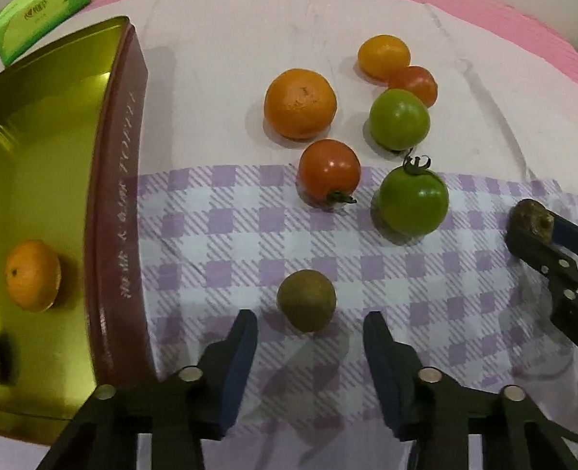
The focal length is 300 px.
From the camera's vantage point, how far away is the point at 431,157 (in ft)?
0.563

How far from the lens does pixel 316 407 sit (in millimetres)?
123

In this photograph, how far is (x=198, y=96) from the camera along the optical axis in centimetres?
17.0

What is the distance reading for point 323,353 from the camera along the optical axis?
0.131 meters

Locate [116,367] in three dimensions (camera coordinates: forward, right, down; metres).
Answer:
(0.086, -0.063, 0.047)

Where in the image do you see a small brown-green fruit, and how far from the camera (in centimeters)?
(306, 293), 11.9 centimeters

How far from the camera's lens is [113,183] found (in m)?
0.115

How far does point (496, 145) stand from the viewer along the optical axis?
18.4 cm

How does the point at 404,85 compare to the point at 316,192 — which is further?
the point at 404,85

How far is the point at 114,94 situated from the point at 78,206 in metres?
0.068

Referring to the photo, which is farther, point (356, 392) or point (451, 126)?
point (451, 126)

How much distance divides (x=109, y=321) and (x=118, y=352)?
0.040 feet

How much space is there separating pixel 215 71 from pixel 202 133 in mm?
56

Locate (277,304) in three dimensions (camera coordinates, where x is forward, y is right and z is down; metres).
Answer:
(0.136, -0.006, 0.032)

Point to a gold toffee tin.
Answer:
[18,145]

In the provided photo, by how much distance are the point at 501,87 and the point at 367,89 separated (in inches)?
6.43

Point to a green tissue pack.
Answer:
[37,12]

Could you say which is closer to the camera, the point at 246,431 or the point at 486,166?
the point at 246,431

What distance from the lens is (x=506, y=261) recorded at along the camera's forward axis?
0.508 ft

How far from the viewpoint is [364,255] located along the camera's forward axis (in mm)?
147
